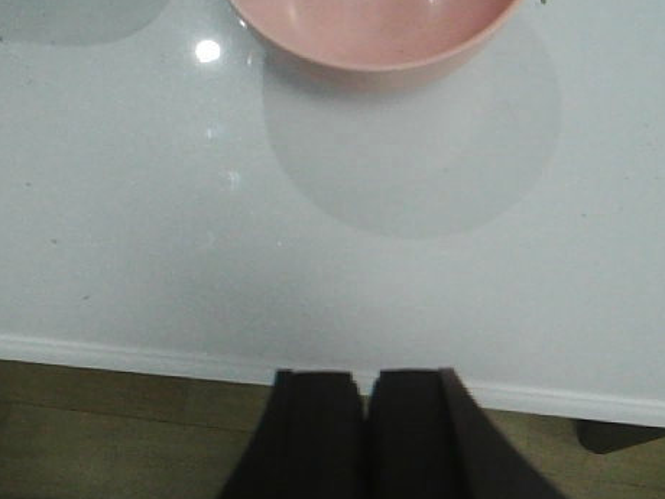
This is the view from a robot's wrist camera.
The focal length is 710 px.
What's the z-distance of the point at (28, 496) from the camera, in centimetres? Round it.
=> 100 centimetres
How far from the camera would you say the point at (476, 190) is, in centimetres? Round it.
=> 31 centimetres
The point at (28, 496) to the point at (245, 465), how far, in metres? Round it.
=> 1.05 metres
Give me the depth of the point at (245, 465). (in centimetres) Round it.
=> 9 centimetres
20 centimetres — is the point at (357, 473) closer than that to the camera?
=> Yep
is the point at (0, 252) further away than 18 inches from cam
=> Nope
